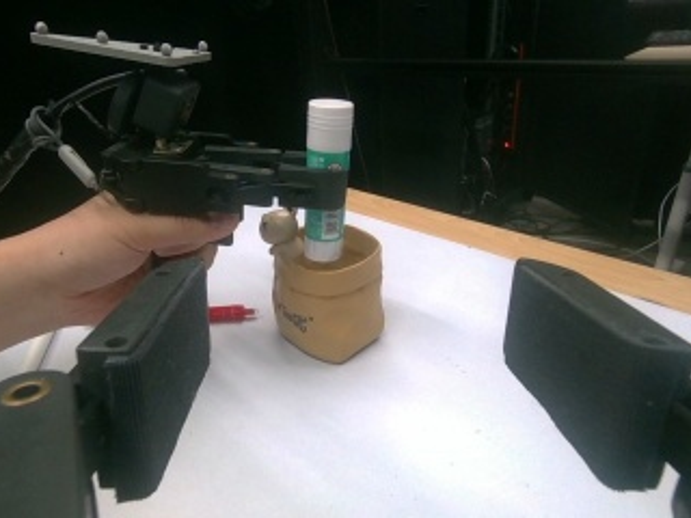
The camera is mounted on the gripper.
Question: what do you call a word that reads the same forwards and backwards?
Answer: a palindrome

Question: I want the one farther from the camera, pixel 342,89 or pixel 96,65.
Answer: pixel 342,89

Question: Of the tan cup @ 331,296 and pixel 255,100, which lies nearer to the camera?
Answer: tan cup @ 331,296

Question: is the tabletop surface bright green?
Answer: no, it's white

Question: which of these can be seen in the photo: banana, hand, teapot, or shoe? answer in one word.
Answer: hand

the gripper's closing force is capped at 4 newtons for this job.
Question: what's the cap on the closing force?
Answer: the closing force is capped at 4 newtons.

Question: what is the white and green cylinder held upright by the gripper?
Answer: it's a glue stick.

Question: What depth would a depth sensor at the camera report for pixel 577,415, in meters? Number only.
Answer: 0.084

